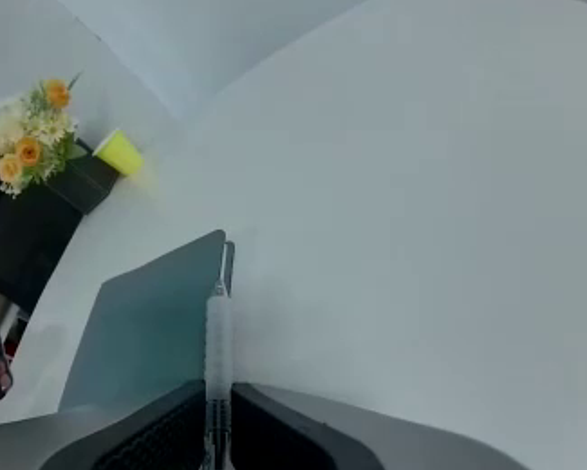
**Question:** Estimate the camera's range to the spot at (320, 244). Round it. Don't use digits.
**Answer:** Six inches

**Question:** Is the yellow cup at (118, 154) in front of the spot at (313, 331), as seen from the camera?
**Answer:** No

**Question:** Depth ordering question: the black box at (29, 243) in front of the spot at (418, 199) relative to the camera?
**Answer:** No

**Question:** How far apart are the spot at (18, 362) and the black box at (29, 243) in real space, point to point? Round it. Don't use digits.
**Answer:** Twenty-four inches

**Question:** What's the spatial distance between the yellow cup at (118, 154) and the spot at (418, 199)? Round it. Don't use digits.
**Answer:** Nineteen inches

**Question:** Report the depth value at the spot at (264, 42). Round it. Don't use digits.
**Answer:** Sixteen inches

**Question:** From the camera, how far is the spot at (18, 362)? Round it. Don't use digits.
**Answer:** Ten inches

